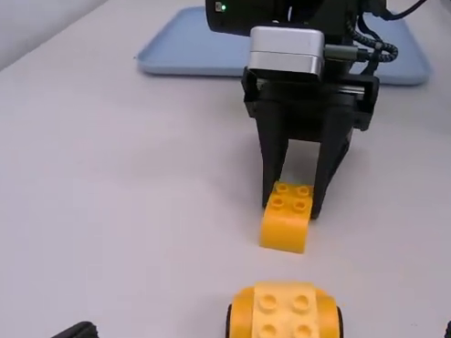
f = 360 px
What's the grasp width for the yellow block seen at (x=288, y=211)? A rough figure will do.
I'd put it at 3 centimeters.
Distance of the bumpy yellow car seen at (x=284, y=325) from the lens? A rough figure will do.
The depth is 17 centimeters.
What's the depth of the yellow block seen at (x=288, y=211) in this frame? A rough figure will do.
Somewhere near 25 centimeters.
